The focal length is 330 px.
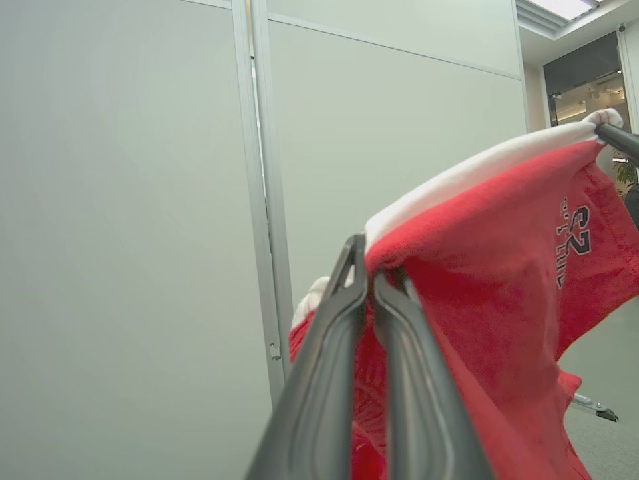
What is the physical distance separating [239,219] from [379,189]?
357mm

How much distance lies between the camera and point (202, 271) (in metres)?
0.639

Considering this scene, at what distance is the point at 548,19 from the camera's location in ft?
10.698

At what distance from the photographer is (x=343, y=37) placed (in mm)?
796

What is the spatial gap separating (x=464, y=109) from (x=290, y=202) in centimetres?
65.0

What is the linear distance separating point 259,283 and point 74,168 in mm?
374

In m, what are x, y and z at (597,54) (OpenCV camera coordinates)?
(3.249, -2.183, 3.316)

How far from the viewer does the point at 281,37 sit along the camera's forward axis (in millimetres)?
734

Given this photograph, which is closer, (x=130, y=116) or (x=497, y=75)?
(x=130, y=116)

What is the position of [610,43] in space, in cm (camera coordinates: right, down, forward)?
(332.1, -226.0, 319.4)

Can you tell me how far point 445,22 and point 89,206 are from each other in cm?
105.7

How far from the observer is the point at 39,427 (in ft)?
1.761

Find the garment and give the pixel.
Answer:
(502,267)

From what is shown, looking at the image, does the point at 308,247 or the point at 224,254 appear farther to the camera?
the point at 308,247

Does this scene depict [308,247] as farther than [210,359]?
Yes

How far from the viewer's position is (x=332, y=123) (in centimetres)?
77.4

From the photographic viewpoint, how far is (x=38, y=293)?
1.777ft

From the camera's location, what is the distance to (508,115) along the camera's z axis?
1.038 m
